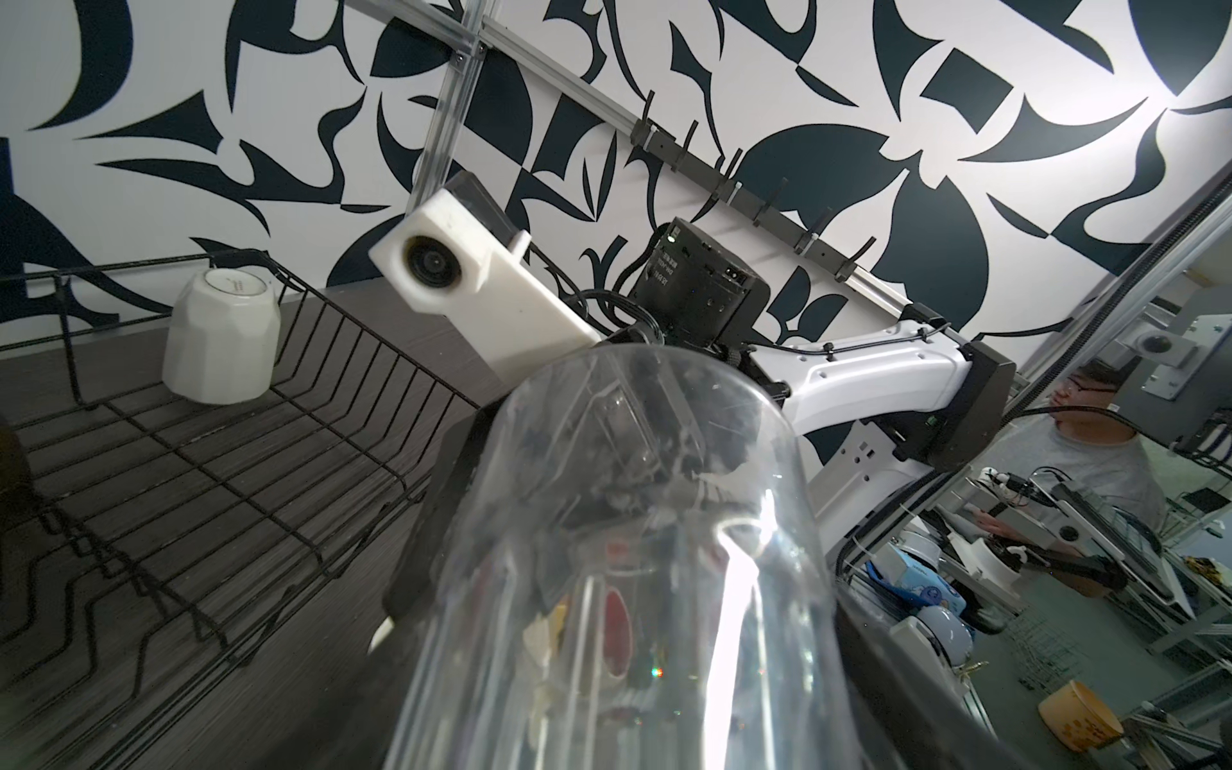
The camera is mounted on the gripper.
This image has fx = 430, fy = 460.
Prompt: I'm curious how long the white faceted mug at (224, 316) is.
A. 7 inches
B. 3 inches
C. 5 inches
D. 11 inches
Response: C.

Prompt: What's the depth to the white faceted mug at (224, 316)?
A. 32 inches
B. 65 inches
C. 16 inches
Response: C.

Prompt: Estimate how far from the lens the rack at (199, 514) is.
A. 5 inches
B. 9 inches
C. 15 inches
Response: C.

